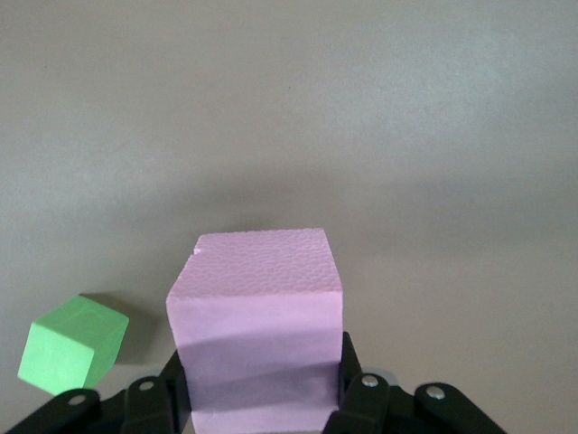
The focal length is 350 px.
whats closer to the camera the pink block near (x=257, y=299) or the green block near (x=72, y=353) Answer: The nearer one is the pink block.
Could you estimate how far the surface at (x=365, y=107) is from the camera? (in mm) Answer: Its depth is about 297 mm.
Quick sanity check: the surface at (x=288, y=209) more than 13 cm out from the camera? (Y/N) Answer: Y.
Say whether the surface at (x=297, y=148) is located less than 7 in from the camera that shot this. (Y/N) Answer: N.
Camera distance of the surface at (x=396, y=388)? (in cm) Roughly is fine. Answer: It's roughly 12 cm from the lens.
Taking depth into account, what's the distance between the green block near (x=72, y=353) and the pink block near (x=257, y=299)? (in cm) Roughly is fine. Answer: I'd say 27 cm.
